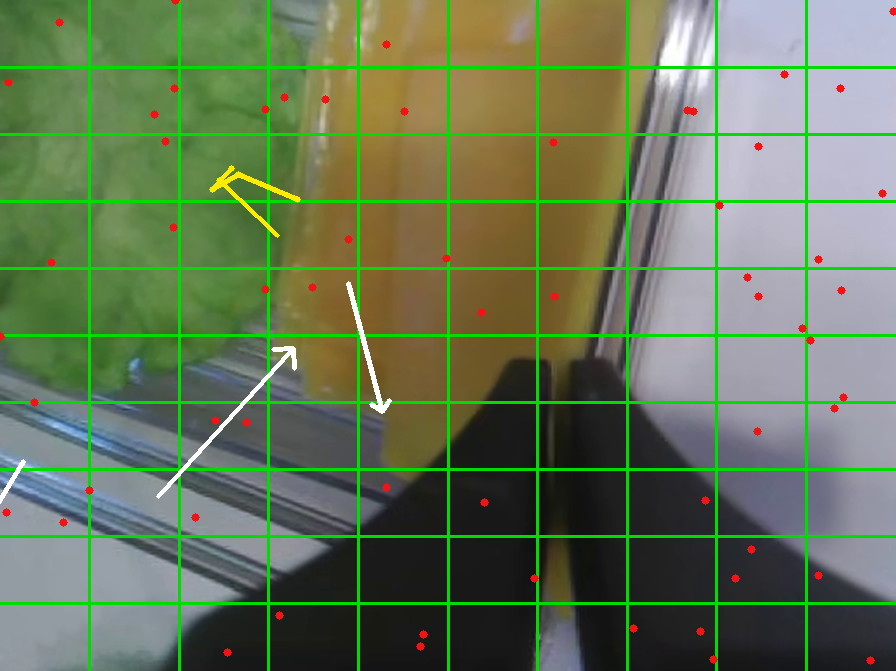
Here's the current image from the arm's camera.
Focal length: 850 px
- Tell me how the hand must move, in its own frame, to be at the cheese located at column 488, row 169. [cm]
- 1.3 cm to the left, 2.3 cm up, 5.2 cm forward
